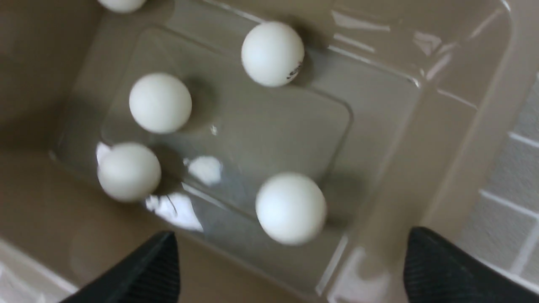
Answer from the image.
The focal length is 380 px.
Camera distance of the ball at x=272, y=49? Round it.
About 0.23 meters
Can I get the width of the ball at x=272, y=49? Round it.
About 0.04 meters
